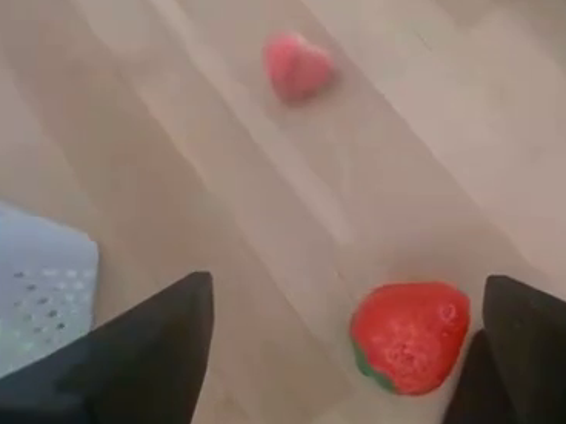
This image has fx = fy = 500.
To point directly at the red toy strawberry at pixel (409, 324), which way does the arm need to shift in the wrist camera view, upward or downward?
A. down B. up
A.
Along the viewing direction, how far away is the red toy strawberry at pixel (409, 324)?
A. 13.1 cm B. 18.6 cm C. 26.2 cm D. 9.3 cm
B.
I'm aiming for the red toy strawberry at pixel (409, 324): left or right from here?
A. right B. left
A.
